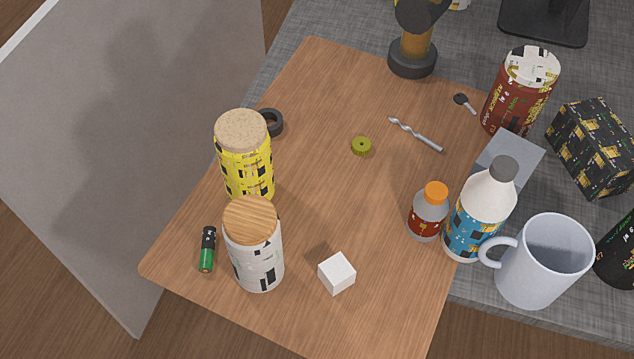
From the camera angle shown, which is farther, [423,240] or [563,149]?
[563,149]

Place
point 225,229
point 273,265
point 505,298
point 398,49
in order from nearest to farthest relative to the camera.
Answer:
point 225,229 < point 273,265 < point 505,298 < point 398,49

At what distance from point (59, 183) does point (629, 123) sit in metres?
1.04

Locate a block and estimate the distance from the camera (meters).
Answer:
(336, 274), 0.659 meters

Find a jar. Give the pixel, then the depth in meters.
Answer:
(520,90), 0.737 meters

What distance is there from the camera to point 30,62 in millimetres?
834

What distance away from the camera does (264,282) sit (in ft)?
2.13

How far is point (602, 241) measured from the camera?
0.68m

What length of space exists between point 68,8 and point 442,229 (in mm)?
738

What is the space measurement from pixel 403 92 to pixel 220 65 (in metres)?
0.88

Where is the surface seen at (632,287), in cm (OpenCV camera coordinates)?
(42.2, 14.4, 67.6)

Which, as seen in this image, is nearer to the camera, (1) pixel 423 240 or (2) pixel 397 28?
(1) pixel 423 240

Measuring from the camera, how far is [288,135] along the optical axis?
0.83 meters

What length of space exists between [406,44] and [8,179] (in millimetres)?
712

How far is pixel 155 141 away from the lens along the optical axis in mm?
1320

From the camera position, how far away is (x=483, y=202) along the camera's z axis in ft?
1.96

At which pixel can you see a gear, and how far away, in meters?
(361,146), 0.807 meters

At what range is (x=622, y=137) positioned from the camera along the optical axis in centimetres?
74.3

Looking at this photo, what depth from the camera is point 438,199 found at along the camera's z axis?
652 mm

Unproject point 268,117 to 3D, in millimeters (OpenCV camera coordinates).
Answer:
(-82, -105, 848)

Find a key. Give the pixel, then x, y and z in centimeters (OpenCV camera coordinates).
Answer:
[463,101], at (25.5, -13.5, 87.8)
